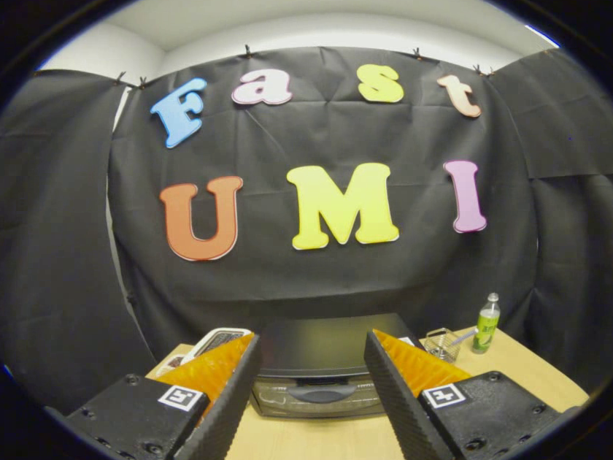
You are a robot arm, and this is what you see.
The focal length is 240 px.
Operator: Camera distance of the spot at pixel (285, 100)? Reply in plain English.
Robot: The spot at pixel (285, 100) is at a depth of 81.4cm.
Operator: dist the spot at pixel (371, 311) to the spot at pixel (499, 261)? Reply in plain English.
Robot: Straight-line distance, the spot at pixel (371, 311) to the spot at pixel (499, 261): 59.3cm.
Operator: Can you tell how far the spot at pixel (255, 237) is from the camera? Reply in plain English.
Robot: Along the camera's viewing axis, the spot at pixel (255, 237) is 75.4cm out.
Operator: How far off is the spot at pixel (436, 263) from whoever took this picture? Reply in plain English.
Robot: From where the picture was taken, the spot at pixel (436, 263) is about 71.8cm away.
